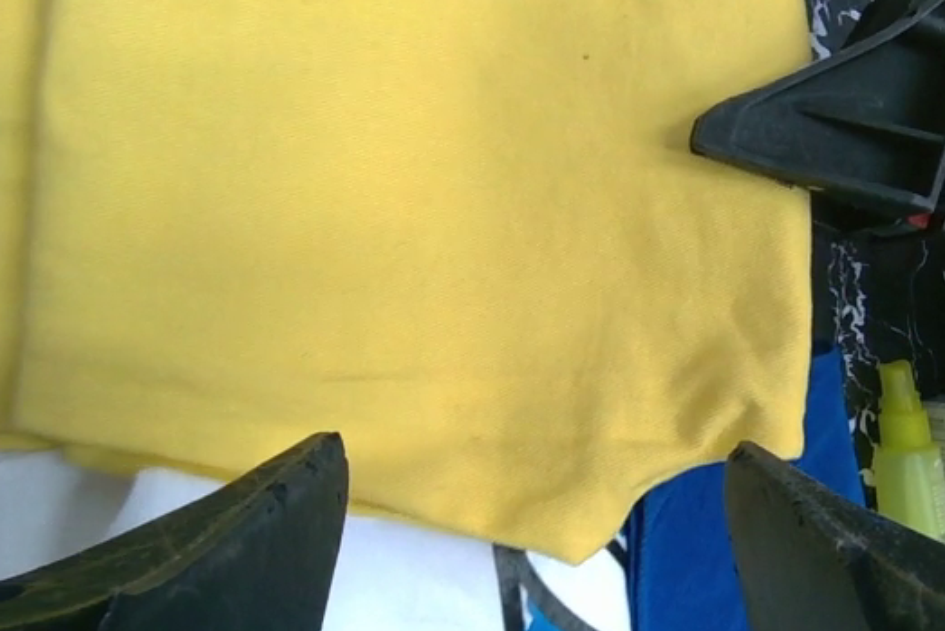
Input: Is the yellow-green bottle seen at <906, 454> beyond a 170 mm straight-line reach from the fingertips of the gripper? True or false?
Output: True
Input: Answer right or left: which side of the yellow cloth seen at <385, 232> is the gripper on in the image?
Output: Right
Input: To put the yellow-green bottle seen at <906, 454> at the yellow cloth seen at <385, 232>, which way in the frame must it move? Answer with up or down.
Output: Up
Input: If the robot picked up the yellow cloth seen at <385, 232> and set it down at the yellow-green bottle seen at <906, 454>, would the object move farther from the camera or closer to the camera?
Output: Farther
